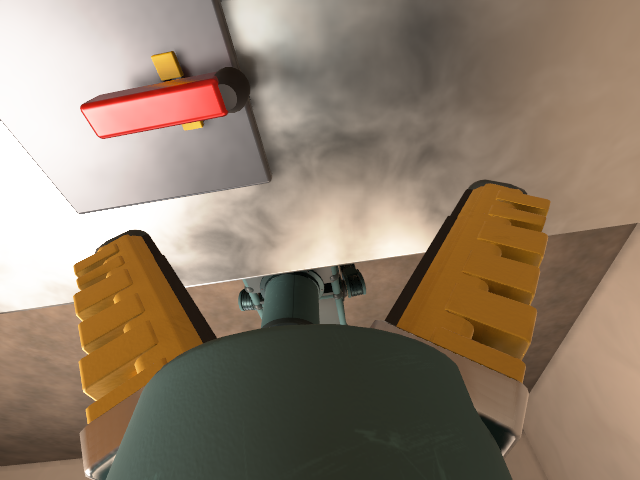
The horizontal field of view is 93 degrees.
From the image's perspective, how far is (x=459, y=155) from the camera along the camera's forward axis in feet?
0.953

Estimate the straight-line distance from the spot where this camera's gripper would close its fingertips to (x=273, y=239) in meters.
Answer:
0.235

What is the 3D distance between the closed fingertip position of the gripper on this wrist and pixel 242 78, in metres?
0.147

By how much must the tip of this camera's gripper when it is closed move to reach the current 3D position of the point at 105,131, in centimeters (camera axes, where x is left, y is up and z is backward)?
(14.2, 7.3, -8.9)

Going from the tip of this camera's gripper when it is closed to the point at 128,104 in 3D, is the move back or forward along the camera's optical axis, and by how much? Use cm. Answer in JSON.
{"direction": "forward", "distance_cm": 7.9}

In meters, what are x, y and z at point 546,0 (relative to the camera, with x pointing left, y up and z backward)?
(-0.162, 0.171, -0.217)

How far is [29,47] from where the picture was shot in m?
0.213

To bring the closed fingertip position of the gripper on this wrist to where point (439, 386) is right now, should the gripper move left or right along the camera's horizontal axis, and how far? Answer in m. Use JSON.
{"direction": "right", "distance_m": 0.022}

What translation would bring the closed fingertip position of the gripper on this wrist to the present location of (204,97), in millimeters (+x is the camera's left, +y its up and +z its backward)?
(70, 91, -78)

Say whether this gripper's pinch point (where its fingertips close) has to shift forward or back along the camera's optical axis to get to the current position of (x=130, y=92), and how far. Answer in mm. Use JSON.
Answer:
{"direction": "forward", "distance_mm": 83}

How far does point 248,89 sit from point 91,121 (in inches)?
4.18

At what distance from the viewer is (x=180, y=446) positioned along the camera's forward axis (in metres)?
0.036

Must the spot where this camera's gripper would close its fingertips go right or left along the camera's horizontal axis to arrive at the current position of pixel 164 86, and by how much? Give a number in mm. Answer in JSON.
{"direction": "left", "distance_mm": 96}

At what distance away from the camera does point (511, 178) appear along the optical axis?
0.309m

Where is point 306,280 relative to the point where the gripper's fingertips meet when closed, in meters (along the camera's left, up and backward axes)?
(0.034, -0.117, -0.757)

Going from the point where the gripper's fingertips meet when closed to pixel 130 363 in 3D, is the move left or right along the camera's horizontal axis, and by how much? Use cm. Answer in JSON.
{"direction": "left", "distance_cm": 3.7}

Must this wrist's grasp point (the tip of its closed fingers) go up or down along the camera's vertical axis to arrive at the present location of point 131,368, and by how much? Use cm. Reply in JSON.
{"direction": "down", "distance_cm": 2.9}

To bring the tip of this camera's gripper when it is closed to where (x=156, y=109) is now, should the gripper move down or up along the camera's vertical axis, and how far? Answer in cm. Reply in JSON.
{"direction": "up", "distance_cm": 8.5}

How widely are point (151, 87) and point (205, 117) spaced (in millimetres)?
40

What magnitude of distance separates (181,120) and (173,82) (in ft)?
0.082
